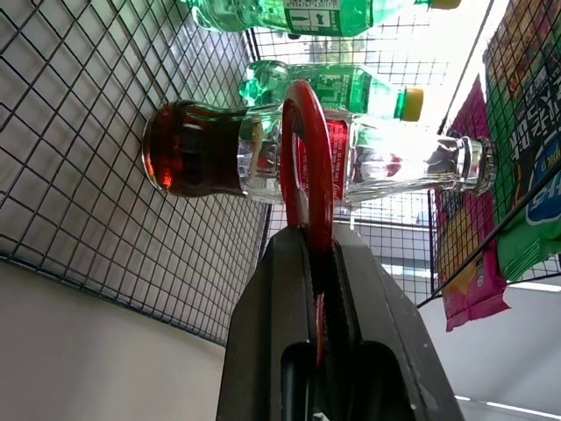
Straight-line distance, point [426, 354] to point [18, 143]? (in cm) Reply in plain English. Around 13.7 centimeters, point to point.
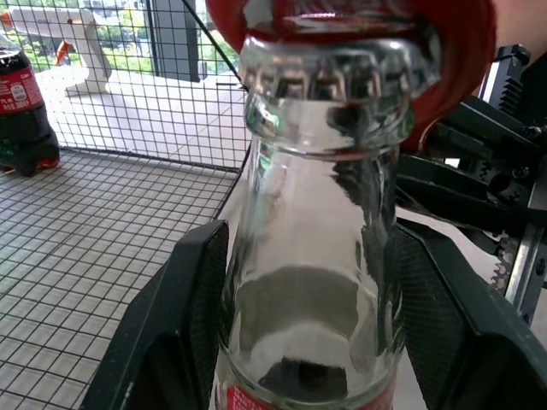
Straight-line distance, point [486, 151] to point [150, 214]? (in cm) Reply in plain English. Around 25.6 centimeters, point to point.
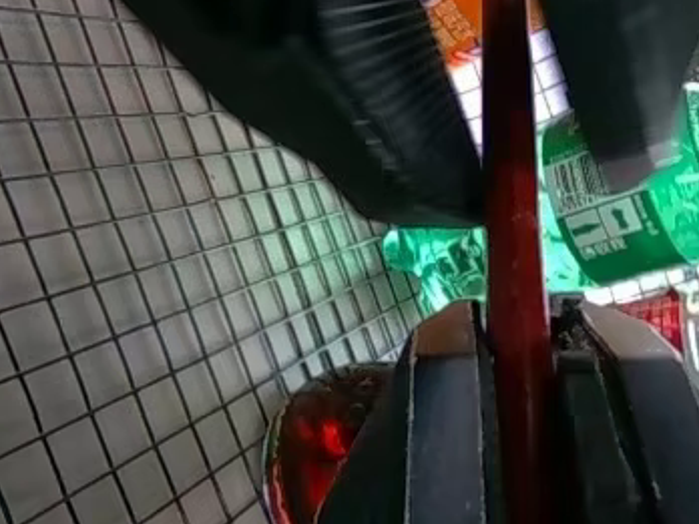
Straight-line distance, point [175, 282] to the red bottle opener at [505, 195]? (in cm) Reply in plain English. Around 12.7 centimeters, point to point.
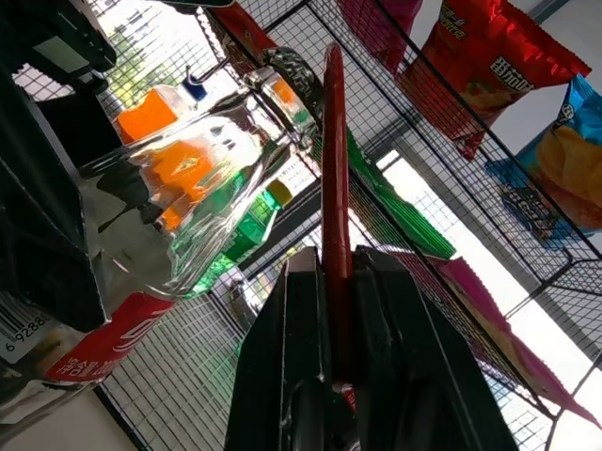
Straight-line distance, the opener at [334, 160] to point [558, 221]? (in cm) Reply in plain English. Around 38.3 centimeters, point to point.
